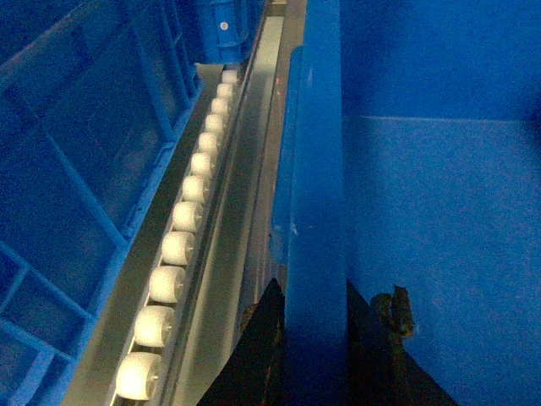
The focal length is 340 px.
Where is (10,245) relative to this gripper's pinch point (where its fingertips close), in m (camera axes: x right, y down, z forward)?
(-0.153, -0.004, 0.082)

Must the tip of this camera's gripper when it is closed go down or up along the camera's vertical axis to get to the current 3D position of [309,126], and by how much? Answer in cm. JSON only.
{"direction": "up", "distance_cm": 4.8}

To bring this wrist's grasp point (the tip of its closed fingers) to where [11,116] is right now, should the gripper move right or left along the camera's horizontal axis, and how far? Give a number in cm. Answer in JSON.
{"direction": "left", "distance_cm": 15.0}

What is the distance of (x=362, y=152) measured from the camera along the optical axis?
29.7cm

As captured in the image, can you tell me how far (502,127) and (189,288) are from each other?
0.318 meters

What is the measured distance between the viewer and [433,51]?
0.891 ft

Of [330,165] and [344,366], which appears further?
[330,165]

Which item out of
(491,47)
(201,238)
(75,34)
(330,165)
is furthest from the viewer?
(201,238)

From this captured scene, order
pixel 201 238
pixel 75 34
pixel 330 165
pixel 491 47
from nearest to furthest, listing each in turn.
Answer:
pixel 330 165, pixel 75 34, pixel 491 47, pixel 201 238

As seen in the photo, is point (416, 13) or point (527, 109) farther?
point (527, 109)

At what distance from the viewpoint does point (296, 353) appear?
0.072 meters

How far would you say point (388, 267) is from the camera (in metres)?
0.248

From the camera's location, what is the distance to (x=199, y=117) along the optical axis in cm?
47.2

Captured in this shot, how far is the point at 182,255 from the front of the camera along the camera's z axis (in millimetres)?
306

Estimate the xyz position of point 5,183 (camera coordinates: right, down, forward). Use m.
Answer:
(-0.143, -0.015, 0.178)

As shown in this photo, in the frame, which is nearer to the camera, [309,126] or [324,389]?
[324,389]

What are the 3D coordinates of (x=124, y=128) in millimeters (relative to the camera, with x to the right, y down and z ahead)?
(-134, -71, 294)

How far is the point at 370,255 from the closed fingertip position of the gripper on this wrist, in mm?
162

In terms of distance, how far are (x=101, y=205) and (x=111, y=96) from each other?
0.089 meters

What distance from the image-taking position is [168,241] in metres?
0.311

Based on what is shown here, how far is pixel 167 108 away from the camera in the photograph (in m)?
0.370

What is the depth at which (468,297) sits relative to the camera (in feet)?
0.792

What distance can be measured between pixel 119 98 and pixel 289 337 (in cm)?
27.3

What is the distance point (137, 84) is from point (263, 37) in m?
0.425

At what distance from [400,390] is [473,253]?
232 mm

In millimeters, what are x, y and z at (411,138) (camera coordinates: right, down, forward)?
(118, -66, 309)

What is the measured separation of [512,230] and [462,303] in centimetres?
7.7
